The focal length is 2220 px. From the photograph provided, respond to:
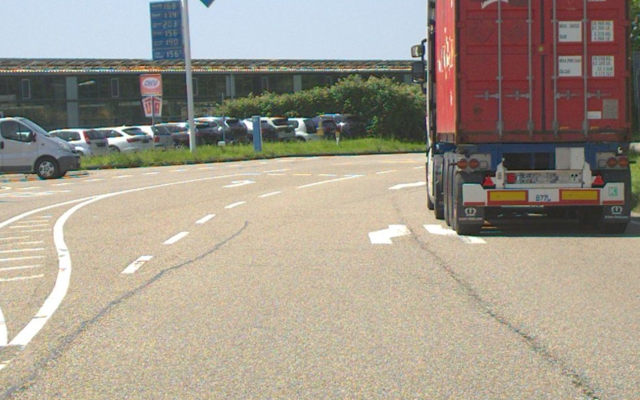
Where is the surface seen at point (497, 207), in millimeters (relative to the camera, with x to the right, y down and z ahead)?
(2422, 103, 30247)

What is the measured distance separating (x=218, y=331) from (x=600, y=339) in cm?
292

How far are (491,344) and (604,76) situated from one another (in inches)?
568

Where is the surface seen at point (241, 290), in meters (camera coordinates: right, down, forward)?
(-0.76, 0.87, 21.42)

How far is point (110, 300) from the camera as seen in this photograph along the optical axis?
797 inches

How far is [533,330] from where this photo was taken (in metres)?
17.6

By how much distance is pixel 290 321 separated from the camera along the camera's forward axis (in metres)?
18.1

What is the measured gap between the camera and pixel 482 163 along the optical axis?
100 feet

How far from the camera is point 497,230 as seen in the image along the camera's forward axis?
30307 mm

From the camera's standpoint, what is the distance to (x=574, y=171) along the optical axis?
30356 mm

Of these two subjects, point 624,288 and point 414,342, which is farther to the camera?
point 624,288

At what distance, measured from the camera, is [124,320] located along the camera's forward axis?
59.2 ft

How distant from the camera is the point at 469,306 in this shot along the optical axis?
65.5ft

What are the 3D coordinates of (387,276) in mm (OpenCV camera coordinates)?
(729, 813, 23959)

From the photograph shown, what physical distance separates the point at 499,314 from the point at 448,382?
214 inches

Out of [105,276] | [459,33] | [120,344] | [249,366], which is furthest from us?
[459,33]

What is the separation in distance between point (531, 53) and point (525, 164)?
1687mm

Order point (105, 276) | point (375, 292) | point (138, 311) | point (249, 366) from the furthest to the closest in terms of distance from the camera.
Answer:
point (105, 276) > point (375, 292) > point (138, 311) > point (249, 366)

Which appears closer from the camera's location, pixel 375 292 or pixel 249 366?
pixel 249 366

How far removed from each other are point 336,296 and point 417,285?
1.69 meters

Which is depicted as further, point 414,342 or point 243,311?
point 243,311

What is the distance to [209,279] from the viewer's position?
2319cm

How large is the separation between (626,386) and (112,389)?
3144mm
